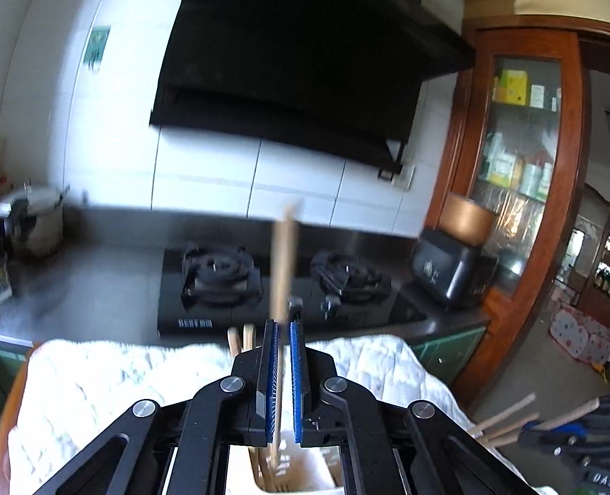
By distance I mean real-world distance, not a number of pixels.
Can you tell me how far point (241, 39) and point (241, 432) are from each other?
87.7 centimetres

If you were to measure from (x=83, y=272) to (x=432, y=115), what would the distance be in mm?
1433

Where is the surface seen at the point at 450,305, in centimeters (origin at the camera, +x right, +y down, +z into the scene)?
(50.9, 19.6, 88.4)

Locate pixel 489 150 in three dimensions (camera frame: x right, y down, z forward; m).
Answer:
(0.836, -0.440, 1.024)

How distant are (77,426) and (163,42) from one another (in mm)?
967

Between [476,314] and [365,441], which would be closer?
[365,441]

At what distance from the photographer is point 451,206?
91.7cm

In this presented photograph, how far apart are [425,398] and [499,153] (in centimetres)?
107.9

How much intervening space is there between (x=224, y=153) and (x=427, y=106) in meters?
0.893

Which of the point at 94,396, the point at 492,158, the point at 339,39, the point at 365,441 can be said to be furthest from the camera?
the point at 492,158

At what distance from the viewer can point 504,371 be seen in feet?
3.211

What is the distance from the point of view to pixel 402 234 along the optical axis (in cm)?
127.6

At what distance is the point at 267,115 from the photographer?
791mm

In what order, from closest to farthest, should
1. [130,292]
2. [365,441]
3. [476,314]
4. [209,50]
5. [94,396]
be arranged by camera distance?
[365,441] → [94,396] → [130,292] → [209,50] → [476,314]

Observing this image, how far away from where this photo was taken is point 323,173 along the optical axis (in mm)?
1009

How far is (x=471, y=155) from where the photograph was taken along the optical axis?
1.080 m

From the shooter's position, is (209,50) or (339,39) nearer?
(209,50)

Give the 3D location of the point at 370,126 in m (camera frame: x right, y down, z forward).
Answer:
(0.232, -0.422, 0.912)

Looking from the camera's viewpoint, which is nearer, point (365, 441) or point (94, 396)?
point (365, 441)

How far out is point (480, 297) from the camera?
2.991ft

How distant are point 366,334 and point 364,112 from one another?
0.709 metres

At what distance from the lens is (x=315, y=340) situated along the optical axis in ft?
1.979

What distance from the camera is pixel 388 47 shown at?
751 millimetres
